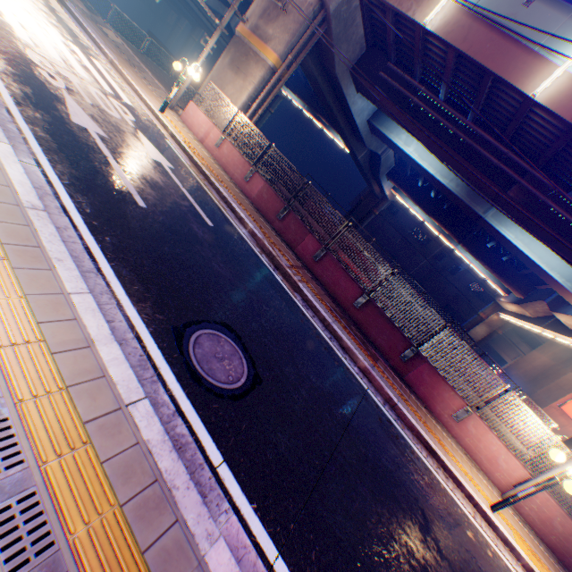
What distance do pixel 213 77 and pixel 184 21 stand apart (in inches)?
3521

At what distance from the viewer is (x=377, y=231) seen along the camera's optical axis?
169 ft

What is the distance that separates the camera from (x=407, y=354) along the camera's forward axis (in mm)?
9414

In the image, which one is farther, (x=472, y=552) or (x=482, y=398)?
(x=482, y=398)

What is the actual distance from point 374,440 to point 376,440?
0.08 meters

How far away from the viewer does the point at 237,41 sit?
46.5 ft

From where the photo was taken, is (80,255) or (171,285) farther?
(171,285)

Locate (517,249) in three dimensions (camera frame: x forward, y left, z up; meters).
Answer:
(17.39, -14.05, 2.20)

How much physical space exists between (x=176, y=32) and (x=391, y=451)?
107m

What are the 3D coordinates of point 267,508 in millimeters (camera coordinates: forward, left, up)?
(3156, 202, -2461)

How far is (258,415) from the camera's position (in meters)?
4.06

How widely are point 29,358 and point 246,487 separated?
246 centimetres

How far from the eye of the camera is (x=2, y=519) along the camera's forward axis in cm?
169

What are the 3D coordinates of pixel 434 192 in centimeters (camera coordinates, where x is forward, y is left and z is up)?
(2792, -1453, 912)

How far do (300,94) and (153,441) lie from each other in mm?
41108

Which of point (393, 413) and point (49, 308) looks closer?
point (49, 308)

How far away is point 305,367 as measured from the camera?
5957 millimetres

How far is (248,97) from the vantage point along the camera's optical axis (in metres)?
14.1

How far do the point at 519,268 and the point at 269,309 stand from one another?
28.6 meters

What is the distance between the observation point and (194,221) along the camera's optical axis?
7203mm

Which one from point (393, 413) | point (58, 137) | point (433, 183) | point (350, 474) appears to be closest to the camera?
point (350, 474)

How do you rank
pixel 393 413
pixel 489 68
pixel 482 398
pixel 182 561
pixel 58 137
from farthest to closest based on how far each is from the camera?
1. pixel 489 68
2. pixel 482 398
3. pixel 393 413
4. pixel 58 137
5. pixel 182 561

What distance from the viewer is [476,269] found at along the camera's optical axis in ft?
107
